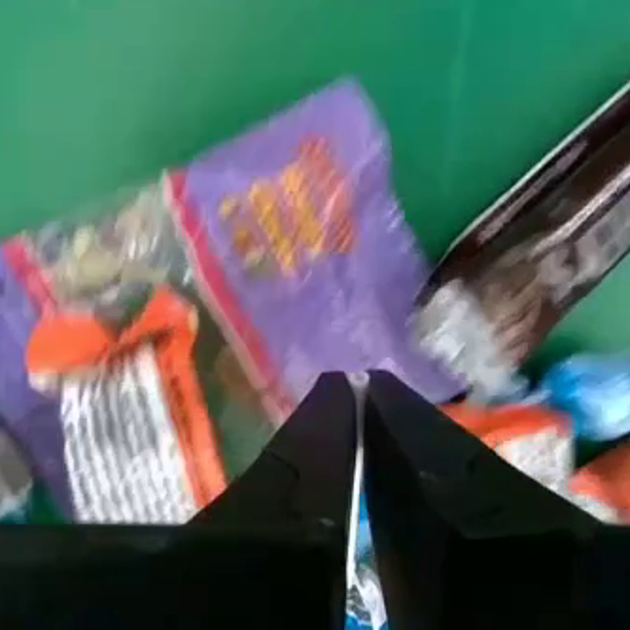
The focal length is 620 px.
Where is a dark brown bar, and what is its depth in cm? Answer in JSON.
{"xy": [589, 188], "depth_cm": 12.9}
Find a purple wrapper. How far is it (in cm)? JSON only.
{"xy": [288, 233], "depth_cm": 12.2}
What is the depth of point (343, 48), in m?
0.130
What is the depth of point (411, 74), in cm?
13.3
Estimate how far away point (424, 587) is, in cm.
6.5
